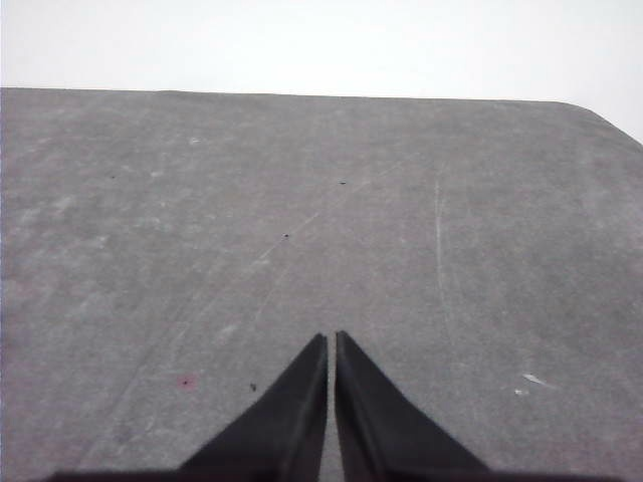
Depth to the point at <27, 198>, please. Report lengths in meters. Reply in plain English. It's roughly 0.408 m from the lens.
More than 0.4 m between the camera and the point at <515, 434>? no
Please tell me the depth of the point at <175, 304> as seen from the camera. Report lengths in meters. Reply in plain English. Roughly 0.299 m.
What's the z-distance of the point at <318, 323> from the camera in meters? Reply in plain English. That's 0.289 m.
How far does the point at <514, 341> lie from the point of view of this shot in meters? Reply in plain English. Roughly 0.282 m from the viewpoint.
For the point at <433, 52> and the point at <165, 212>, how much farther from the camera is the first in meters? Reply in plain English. Looks like 0.261 m.
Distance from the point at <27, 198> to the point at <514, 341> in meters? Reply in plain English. Around 0.417 m, point to point.
